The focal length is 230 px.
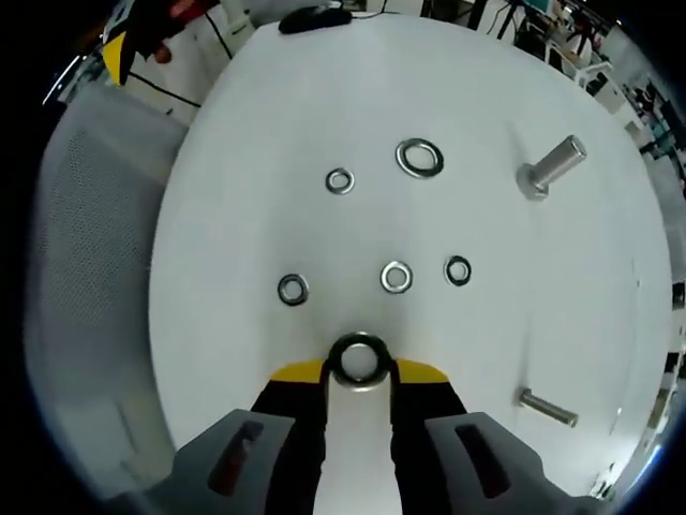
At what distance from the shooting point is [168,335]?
13.1 cm

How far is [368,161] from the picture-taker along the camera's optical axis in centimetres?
14.8

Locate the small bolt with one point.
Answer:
(549, 405)

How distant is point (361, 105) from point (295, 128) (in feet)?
0.193

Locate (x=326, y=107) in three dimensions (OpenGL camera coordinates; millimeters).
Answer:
(-21, 130, -159)

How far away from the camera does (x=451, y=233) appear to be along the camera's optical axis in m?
0.138

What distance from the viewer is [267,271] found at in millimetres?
137

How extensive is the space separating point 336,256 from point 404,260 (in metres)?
0.042

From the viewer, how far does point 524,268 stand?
13.2cm

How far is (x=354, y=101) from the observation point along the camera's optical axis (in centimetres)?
16.0

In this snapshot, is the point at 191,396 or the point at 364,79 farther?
the point at 364,79

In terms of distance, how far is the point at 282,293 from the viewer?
0.441 ft

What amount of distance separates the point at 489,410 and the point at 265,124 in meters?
0.285

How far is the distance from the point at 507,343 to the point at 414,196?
0.121 meters

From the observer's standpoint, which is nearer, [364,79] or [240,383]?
[240,383]

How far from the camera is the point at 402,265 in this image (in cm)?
13.5

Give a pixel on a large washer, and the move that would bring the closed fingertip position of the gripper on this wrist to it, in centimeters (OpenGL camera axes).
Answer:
(358, 361), offset (0.0, 0.4, 0.1)

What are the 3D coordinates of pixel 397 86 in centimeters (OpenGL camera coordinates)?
(4.3, 16.5, -16.3)

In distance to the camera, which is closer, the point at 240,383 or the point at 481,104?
the point at 240,383
